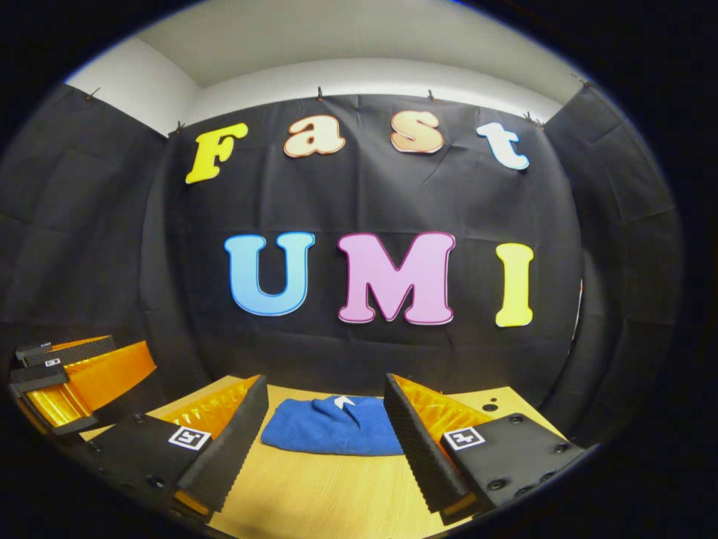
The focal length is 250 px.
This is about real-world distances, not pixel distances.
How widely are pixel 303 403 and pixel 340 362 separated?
0.674 ft

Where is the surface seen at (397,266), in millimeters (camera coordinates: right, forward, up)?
(121, 737, 9)

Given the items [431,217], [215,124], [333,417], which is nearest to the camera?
[333,417]

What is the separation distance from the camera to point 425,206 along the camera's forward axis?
744 mm

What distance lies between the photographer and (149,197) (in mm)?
745

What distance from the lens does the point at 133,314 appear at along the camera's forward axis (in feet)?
2.098

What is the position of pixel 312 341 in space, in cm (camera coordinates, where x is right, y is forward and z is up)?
(-15.2, 75.9, -27.7)

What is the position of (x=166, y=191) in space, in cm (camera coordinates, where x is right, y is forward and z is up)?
(-89.3, 80.2, 44.2)

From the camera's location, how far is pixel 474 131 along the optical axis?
29.93 inches

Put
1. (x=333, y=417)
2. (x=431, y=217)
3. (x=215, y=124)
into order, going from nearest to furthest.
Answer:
(x=333, y=417) → (x=431, y=217) → (x=215, y=124)

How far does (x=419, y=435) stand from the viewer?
7.5 centimetres

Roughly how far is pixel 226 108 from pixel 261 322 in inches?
51.63

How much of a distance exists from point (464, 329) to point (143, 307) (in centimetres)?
125.2

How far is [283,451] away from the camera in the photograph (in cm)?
39.8

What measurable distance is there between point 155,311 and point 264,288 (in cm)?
54.2

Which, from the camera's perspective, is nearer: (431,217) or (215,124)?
(431,217)

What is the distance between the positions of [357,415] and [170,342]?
0.837 m

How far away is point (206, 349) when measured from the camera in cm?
80.0

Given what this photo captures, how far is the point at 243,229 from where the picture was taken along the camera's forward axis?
2.553 feet

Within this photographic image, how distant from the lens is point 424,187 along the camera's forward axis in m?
0.753

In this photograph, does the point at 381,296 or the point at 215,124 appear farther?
the point at 215,124

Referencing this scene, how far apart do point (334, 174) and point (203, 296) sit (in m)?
0.727
